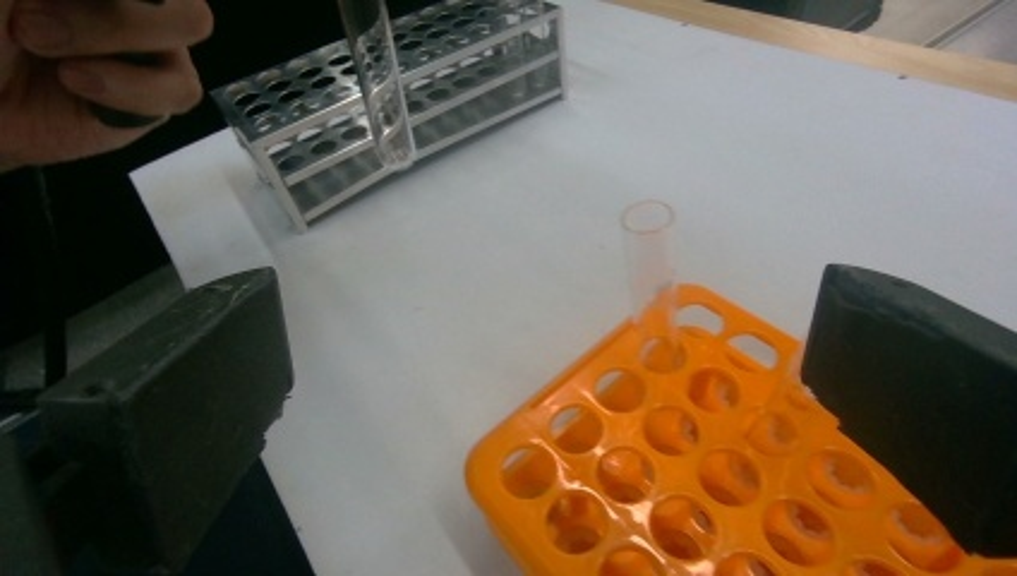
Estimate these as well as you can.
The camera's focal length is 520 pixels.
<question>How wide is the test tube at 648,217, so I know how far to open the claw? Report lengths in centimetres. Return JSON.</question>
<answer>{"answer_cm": 1.3}</answer>
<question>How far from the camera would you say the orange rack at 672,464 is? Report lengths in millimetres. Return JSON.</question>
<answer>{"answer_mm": 166}</answer>
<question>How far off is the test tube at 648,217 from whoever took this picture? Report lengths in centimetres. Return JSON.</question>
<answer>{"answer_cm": 14.9}</answer>
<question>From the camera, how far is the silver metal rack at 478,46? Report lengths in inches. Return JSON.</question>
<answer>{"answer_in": 14.6}</answer>
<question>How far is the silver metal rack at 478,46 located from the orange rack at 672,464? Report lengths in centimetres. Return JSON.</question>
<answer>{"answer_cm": 31.4}</answer>
